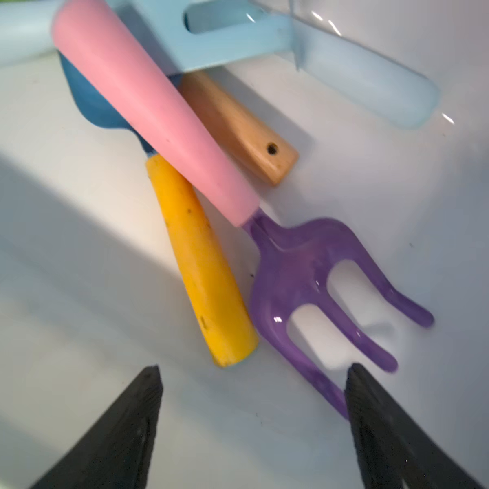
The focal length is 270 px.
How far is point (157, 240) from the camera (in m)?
0.156
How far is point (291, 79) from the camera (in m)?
0.163
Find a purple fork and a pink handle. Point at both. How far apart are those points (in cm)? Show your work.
Purple fork: at (303, 252), depth: about 14.5 cm
Pink handle: at (91, 36), depth: about 10.0 cm
Difference in the image plane: about 11.5 cm
Depth difference = 14.5 - 10.0 = 4.5 cm
Distance = sqrt(difference in the image plane^2 + depth difference^2) = sqrt(11.5^2 + 4.5^2) = 12.3 cm
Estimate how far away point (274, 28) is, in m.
0.125
